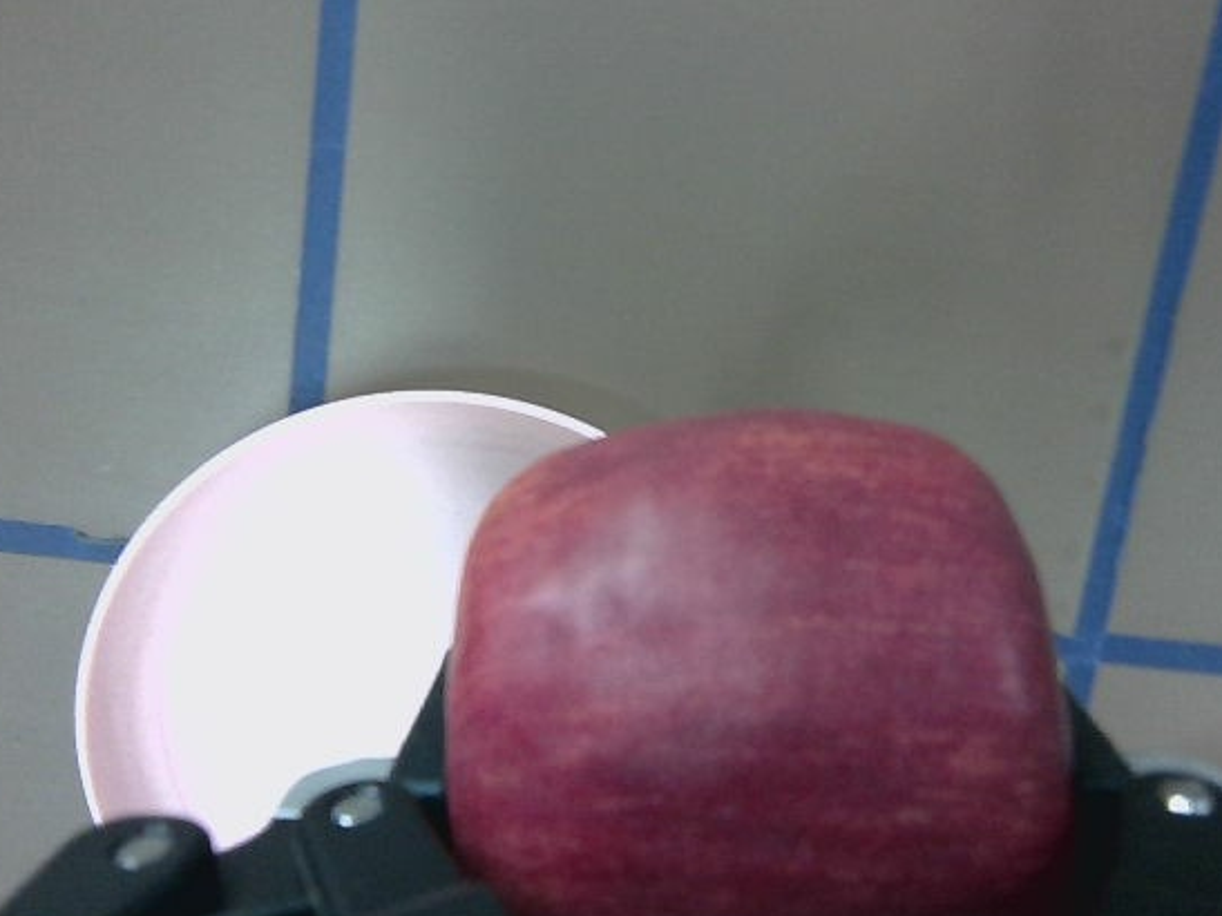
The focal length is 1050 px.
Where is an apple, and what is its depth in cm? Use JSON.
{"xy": [758, 711], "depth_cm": 10.6}
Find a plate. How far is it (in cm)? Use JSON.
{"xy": [271, 633], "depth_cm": 29.9}
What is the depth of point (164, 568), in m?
0.28
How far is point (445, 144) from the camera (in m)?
0.29
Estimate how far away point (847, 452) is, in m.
0.12
